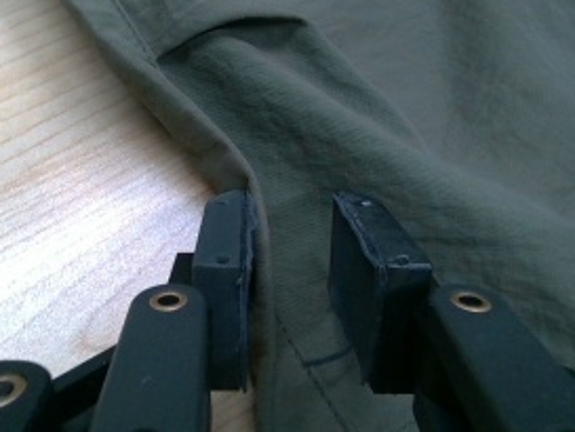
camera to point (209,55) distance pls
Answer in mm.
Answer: 114 mm
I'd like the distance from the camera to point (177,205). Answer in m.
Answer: 0.114 m
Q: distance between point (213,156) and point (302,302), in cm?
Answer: 3.7 cm
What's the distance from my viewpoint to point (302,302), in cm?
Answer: 9.6 cm
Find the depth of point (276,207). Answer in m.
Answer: 0.103 m
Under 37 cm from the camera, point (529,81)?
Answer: yep
